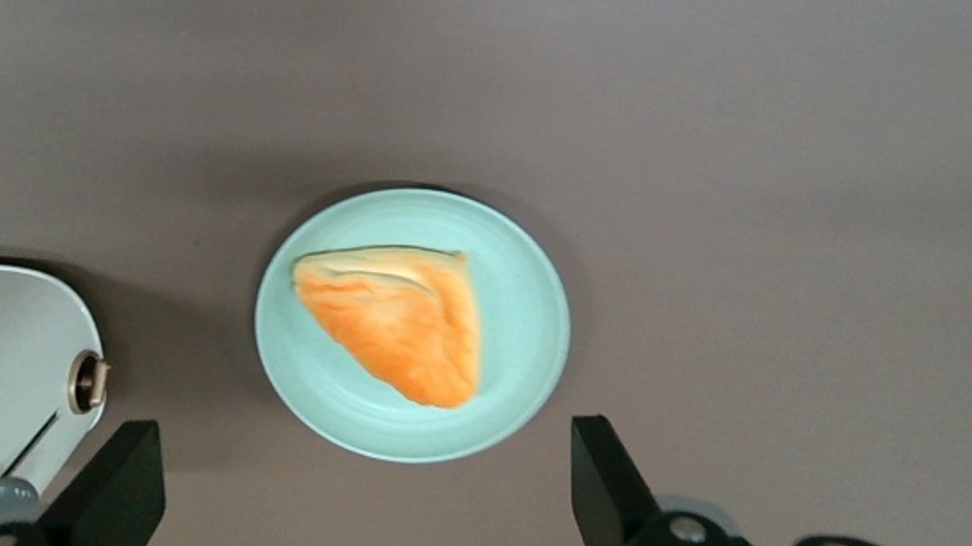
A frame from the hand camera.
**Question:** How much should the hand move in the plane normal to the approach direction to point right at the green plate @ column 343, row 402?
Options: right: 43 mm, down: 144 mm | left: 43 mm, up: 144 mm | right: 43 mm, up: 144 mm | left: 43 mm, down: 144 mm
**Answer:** left: 43 mm, down: 144 mm

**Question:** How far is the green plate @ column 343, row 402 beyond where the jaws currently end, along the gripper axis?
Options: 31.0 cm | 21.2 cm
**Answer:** 31.0 cm

